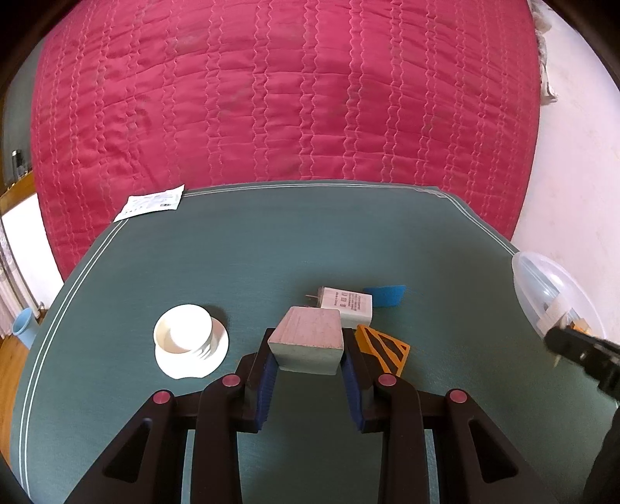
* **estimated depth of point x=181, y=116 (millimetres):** 367
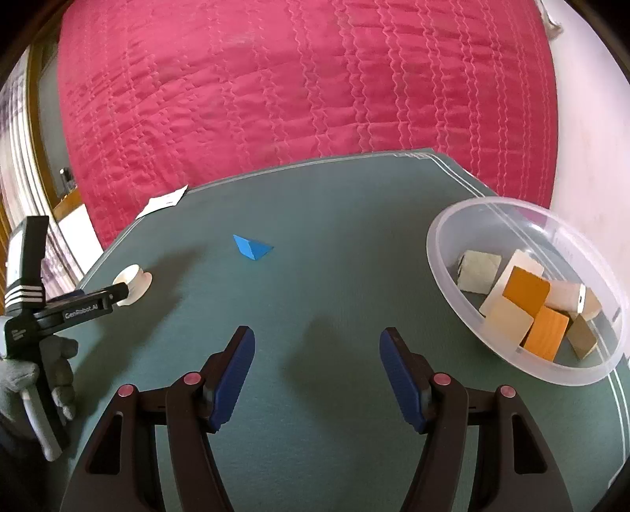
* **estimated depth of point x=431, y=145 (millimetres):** 493
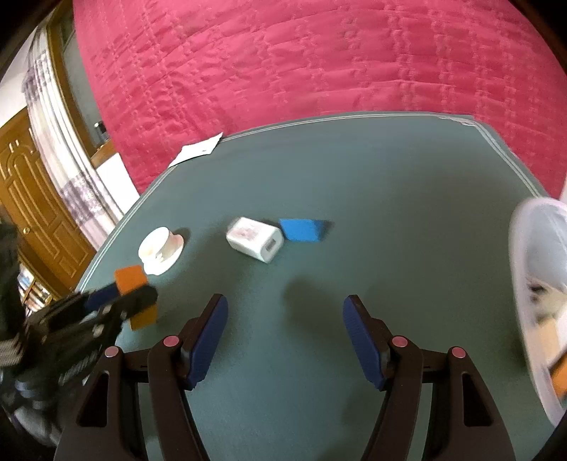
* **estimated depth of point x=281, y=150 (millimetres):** 347
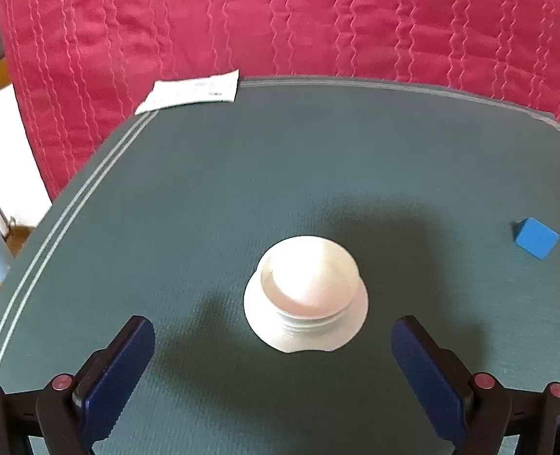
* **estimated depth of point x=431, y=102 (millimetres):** 360
